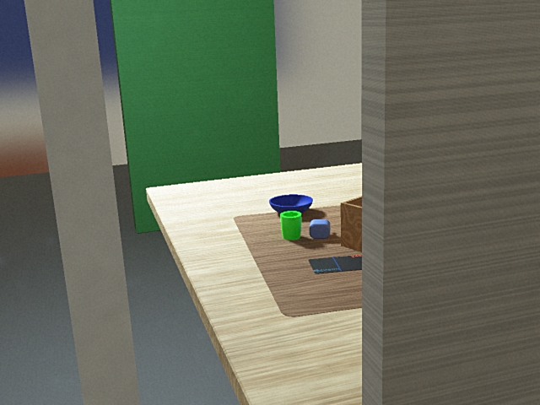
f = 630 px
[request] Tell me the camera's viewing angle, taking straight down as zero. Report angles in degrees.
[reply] About 73°.
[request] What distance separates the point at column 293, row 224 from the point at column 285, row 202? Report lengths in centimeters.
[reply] About 18 cm.
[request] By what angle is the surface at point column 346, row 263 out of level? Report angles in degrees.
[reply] About 0°.
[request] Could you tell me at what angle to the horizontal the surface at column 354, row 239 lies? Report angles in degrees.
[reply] About 90°.
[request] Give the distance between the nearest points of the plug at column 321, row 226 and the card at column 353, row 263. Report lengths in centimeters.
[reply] About 8 cm.
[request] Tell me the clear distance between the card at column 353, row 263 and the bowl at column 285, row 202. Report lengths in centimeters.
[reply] About 20 cm.
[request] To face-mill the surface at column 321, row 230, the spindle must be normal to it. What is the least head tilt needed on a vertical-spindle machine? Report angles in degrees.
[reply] About 90°.
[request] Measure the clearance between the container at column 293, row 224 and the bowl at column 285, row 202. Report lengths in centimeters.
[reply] About 8 cm.
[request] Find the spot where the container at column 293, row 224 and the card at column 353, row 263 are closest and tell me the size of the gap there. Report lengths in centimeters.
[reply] About 9 cm.
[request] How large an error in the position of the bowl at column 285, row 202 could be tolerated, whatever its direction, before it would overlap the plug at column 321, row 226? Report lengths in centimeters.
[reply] About 7 cm.
